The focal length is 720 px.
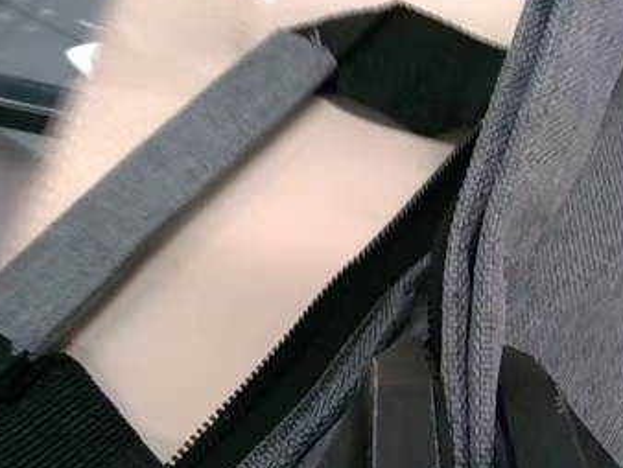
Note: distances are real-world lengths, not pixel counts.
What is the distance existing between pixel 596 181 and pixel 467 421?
0.190ft

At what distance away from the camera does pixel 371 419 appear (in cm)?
7.0

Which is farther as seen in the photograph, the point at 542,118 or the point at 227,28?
the point at 227,28

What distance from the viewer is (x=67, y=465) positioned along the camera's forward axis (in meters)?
0.117

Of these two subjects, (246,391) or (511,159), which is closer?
(511,159)

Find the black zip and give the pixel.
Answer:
(290, 393)

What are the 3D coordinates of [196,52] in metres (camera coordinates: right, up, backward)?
(-0.024, 0.039, -0.162)

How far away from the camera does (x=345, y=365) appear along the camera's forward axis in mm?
111

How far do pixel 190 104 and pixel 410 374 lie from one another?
0.095 m

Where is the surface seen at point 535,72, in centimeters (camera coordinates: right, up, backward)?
(2.7, 2.0, -8.8)

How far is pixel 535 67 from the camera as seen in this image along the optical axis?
0.088 m

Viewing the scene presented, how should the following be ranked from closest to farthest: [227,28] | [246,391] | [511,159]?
[511,159], [246,391], [227,28]

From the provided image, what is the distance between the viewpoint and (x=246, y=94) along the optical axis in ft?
0.513

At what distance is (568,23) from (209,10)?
9.9cm

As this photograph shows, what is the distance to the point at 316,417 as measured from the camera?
0.107 metres

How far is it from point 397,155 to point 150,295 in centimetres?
5.7

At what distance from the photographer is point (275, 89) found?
0.158 m

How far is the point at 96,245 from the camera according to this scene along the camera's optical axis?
0.135m
